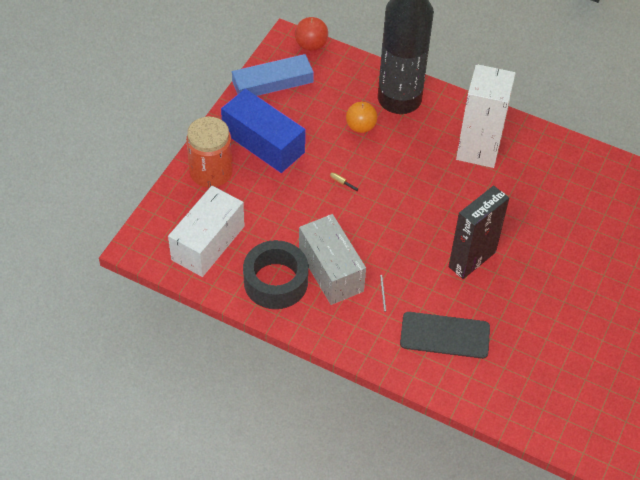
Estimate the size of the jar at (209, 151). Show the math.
Physical span ≈ 12.9 cm
Edge pixels: (206, 117), (212, 185)
Span in pixels = √((212 − 206)² + (185 − 117)²) = 68 px
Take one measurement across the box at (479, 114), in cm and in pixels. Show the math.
Physical span ≈ 7.1 cm
Edge pixels: (465, 111), (504, 120)
Span in pixels = √((504 − 465)² + (120 − 111)²) = 40 px
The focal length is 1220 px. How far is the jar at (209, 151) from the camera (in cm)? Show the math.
Depth = focal length × physical span ÷ span in pixels = 1220 × 12.9 ÷ 68 = 231.4 cm
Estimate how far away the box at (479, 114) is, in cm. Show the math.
Depth = focal length × physical span ÷ span in pixels = 1220 × 7.1 ÷ 40 = 216.6 cm
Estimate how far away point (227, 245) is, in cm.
217.5
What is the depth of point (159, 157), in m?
3.47
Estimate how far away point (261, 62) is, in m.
2.44
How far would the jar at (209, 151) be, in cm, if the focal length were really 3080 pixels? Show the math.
Depth = focal length × physical span ÷ span in pixels = 3080 × 12.9 ÷ 68 = 584.3 cm
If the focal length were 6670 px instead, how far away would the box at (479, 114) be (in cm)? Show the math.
Depth = focal length × physical span ÷ span in pixels = 6670 × 7.1 ÷ 40 = 1183.9 cm
